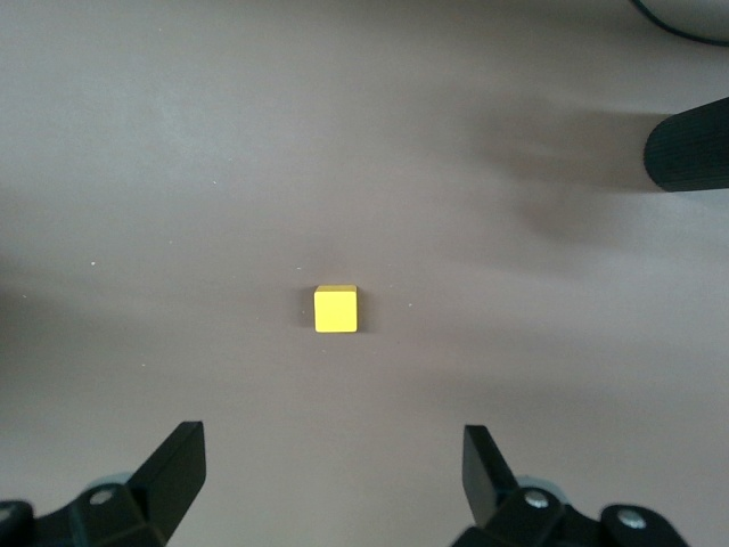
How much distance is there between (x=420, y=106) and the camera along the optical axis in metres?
0.537

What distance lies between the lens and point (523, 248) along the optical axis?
0.564 meters

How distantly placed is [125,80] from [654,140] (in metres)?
0.643

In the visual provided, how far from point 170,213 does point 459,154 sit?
1.217 ft

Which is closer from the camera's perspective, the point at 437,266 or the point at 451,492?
the point at 437,266

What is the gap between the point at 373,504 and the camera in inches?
24.29

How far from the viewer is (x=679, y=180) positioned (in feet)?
1.635

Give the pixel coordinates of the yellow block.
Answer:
(336, 310)

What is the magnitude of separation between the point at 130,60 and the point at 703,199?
73.3 cm

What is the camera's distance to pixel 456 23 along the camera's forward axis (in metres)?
0.523

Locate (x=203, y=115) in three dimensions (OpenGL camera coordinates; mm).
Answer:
(-201, 196, -538)

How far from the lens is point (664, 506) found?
0.618 meters

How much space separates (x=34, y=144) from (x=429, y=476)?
2.205 feet

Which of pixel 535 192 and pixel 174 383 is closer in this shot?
pixel 535 192

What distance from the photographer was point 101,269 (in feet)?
1.857

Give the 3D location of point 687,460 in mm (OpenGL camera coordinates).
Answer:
(445, -258, -608)

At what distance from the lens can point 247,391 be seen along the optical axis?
59.1cm

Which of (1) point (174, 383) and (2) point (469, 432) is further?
(1) point (174, 383)
